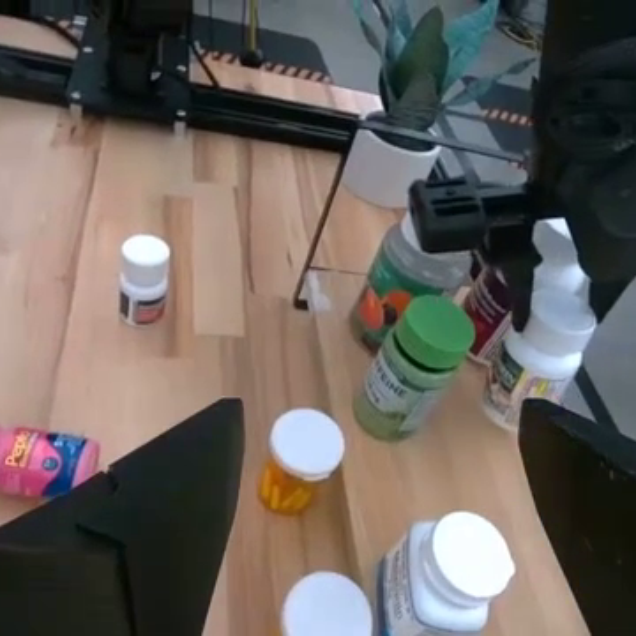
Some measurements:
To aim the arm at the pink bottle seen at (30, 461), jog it 18.0 cm left and 12.8 cm down.
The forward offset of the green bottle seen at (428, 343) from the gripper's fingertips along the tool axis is 20.1 cm.
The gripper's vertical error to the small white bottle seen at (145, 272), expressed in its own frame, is 5.4 cm down.
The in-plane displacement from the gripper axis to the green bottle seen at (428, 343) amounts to 4.1 cm right and 6.9 cm down.
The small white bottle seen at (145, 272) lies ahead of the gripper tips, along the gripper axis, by 29.5 cm.
